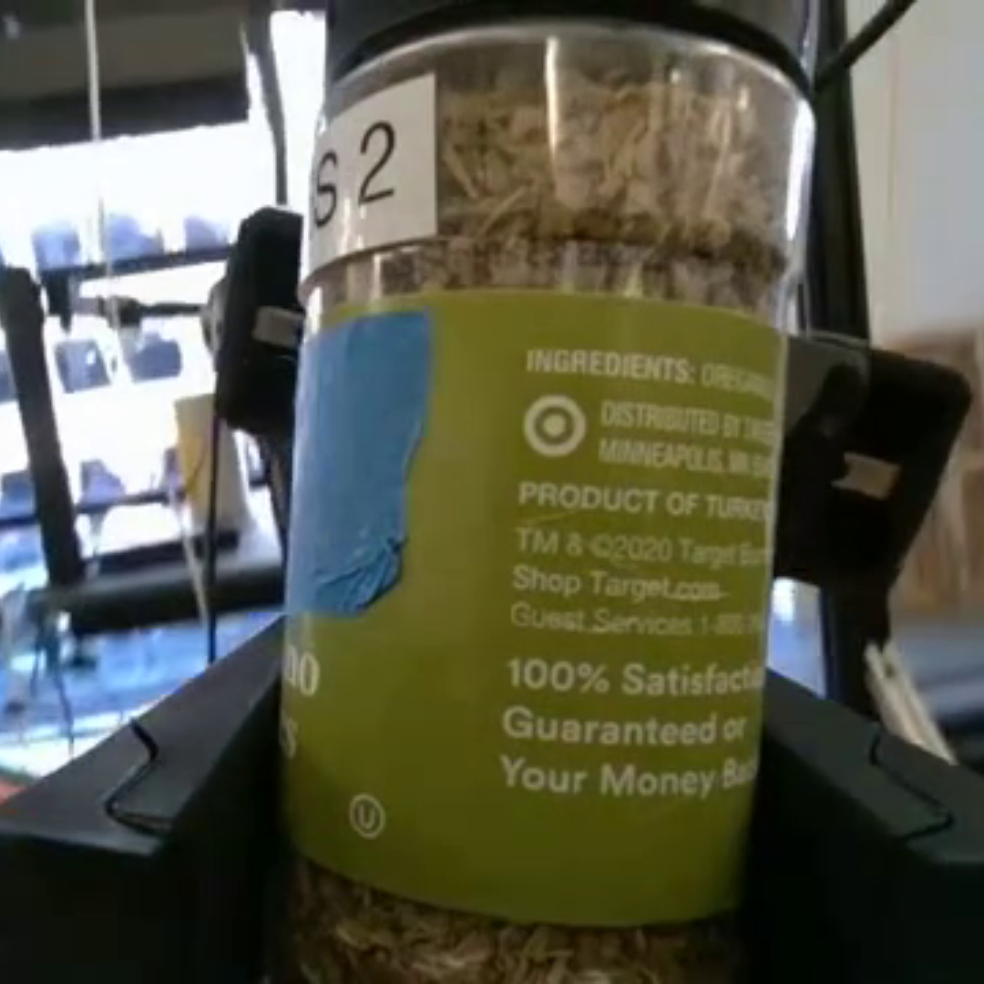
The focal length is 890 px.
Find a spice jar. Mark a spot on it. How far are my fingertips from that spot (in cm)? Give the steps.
Where the fingertips would meet: at (470, 655), depth: about 11.0 cm
Spice jar: at (564, 154), depth: about 6.6 cm
Ahead = object depth - fingertip depth = 6.6 - 11.0 = -4.4 cm
Right of the fingertips: about 0.3 cm
Down from the fingertips: about -4.5 cm
Total distance = sqrt(ahead^2 + right^2 + down^2) = sqrt((-4.4)^2 + 0.3^2 + (-4.5)^2) = 6.3 cm
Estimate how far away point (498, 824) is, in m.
0.066
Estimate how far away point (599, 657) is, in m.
0.065
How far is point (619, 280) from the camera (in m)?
0.066
